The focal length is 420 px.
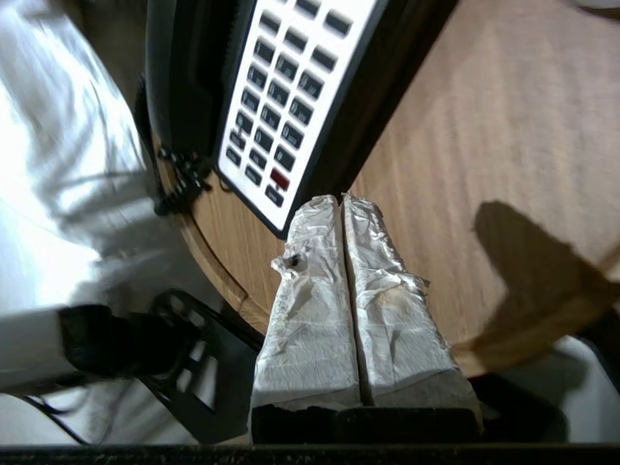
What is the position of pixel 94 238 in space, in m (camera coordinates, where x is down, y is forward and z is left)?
(0.008, 0.548, 0.289)

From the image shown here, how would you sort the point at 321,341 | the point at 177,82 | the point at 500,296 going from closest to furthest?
the point at 321,341
the point at 500,296
the point at 177,82

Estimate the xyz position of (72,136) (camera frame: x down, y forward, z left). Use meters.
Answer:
(-0.115, 0.490, 0.286)

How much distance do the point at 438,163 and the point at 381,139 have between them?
0.039 meters

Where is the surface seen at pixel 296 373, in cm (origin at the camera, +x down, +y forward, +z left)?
(2.4, 7.1, 0.2)

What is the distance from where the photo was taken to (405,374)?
7.2 cm

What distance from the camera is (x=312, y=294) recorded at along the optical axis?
85 millimetres

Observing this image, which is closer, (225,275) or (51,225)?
(225,275)

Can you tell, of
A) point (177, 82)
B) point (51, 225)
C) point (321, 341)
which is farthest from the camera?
point (51, 225)

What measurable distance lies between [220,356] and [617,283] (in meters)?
0.469

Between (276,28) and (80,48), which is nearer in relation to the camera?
(276,28)

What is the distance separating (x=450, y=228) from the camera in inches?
9.06

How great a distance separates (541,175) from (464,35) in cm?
8.1

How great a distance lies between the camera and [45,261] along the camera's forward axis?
0.641 meters

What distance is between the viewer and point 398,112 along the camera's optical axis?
0.792ft

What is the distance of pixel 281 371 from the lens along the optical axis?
2.81 inches

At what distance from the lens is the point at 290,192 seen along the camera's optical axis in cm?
25.4

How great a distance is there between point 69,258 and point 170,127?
412 mm

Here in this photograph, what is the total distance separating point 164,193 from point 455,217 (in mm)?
297

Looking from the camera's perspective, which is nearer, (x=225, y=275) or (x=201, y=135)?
(x=201, y=135)

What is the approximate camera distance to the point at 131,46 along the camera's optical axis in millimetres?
502

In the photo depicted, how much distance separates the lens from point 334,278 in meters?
0.089
